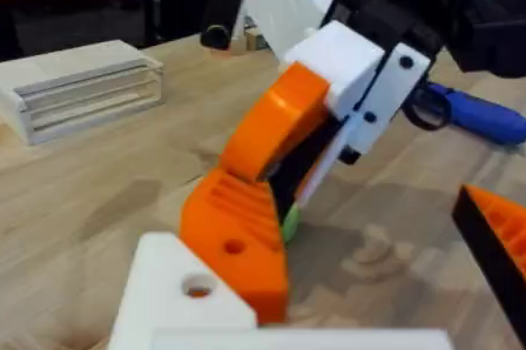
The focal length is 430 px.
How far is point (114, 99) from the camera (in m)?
0.542
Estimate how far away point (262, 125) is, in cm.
17.4
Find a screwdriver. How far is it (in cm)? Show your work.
Position in the image: (485, 118)
Endpoints: (479, 135), (492, 102)
Apparent size = √((492 − 479)² + (135 − 102)²) = 35 px
Actual size ≈ 4.7 cm
Depth = focal length × actual size ÷ apparent size = 430 × 4.7 ÷ 35 = 57.7 cm
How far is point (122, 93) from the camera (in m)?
0.549
